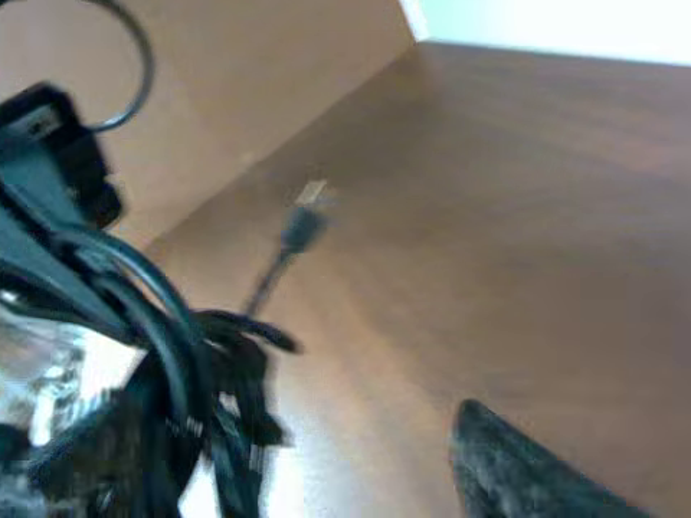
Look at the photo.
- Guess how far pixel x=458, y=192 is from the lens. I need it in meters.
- 0.545 meters
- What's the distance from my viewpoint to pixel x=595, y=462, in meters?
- 0.298 meters
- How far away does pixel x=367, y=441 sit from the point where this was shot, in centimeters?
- 37.7 centimeters
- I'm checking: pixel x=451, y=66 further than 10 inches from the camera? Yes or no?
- yes
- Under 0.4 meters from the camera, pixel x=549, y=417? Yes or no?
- yes
